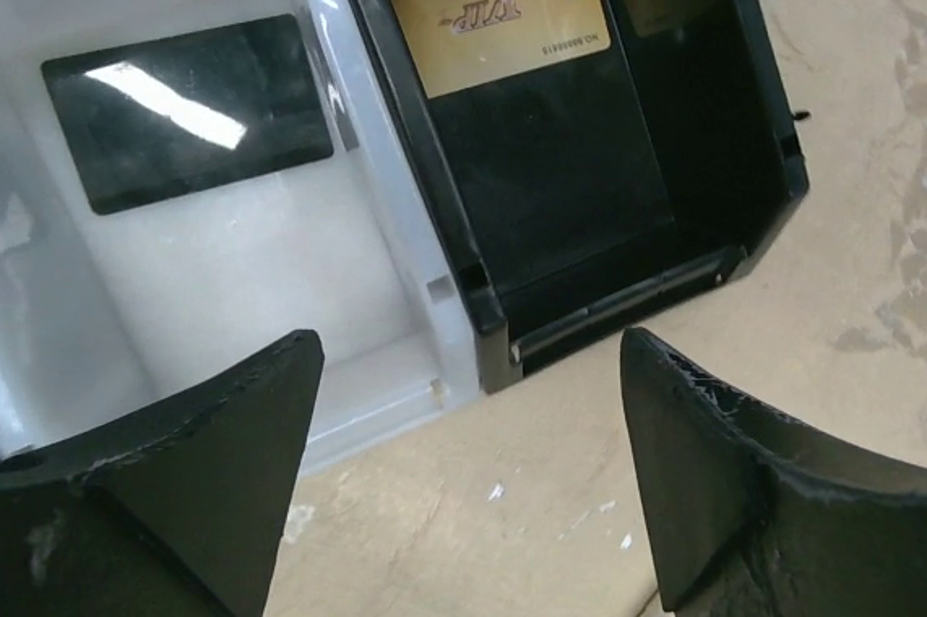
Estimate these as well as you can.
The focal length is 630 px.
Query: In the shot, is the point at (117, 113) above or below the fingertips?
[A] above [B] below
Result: A
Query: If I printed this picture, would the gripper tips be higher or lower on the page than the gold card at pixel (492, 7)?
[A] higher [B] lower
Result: B
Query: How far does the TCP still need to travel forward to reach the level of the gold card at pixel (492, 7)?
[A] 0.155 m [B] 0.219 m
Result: A
